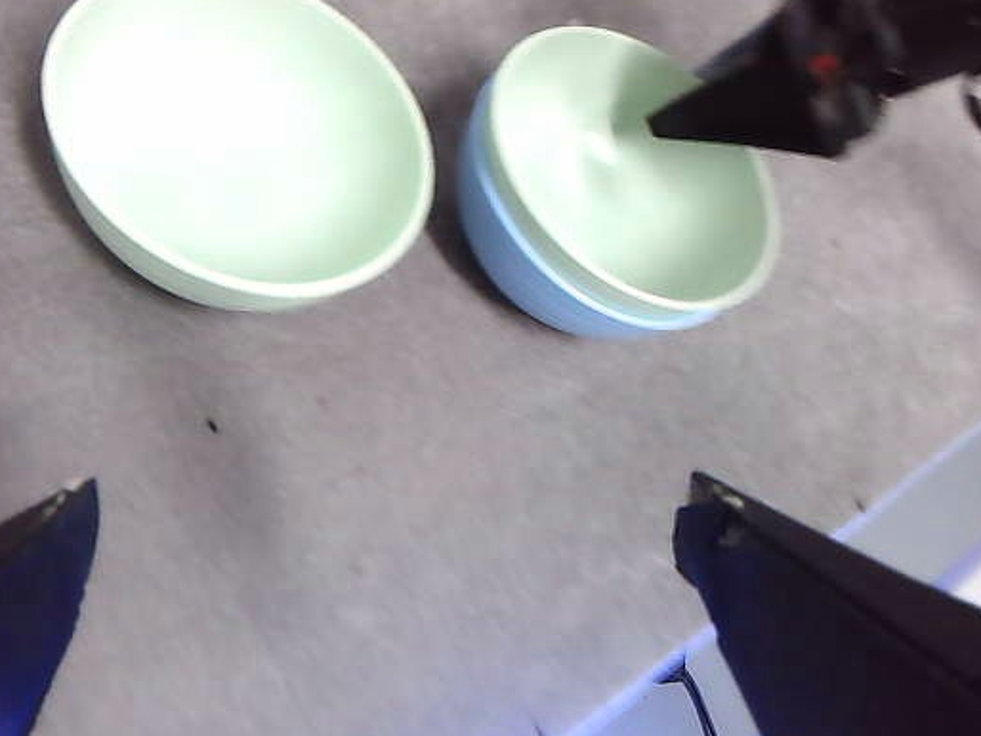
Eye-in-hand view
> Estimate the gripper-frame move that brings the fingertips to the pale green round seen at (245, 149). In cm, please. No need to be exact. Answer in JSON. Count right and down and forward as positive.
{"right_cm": -6, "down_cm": -2, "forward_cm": 24}
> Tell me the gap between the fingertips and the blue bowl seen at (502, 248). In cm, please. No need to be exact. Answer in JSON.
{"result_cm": 23}
